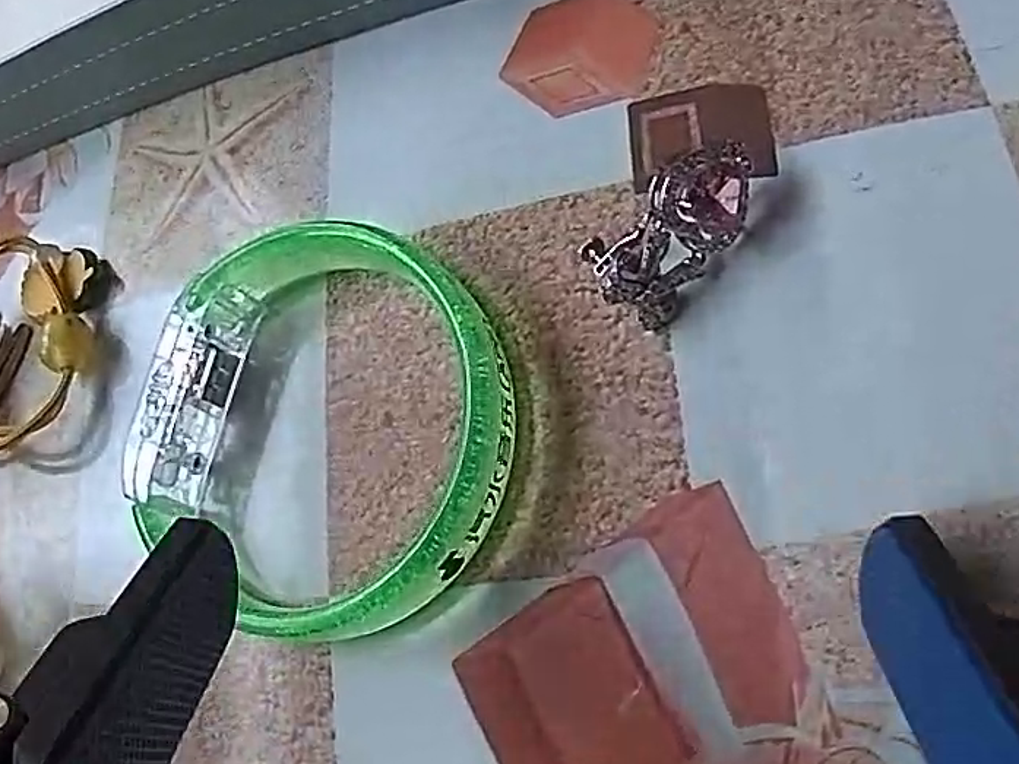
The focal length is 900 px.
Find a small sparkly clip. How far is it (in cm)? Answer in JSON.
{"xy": [695, 214], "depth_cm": 13.8}
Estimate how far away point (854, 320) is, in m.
0.137
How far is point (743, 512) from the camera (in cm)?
13.1
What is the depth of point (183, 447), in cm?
16.0
